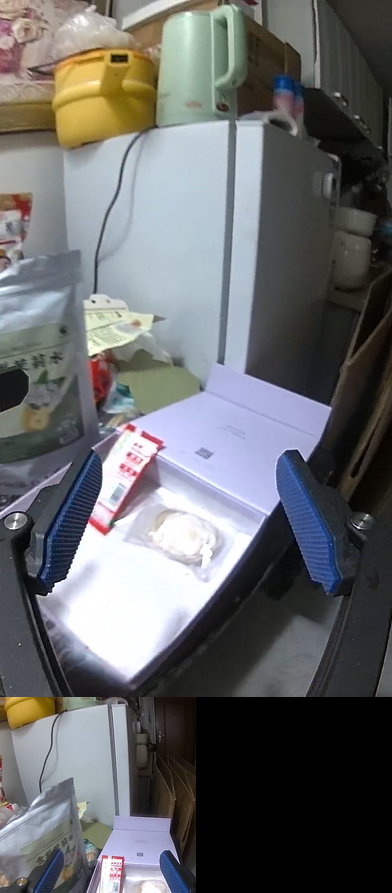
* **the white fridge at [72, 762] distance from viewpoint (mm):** 538
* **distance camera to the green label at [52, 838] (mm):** 248
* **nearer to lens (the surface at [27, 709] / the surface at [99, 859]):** surface at [99, 859]
